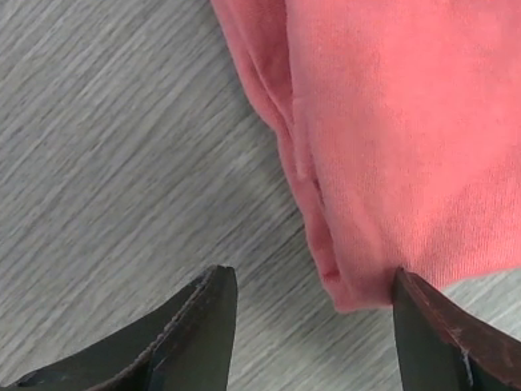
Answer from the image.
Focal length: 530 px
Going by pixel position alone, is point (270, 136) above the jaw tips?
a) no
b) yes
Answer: b) yes
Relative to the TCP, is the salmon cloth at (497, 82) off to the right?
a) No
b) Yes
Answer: b) Yes
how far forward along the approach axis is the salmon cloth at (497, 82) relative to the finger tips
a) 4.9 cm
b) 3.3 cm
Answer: a) 4.9 cm
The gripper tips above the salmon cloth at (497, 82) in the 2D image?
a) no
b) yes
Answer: a) no
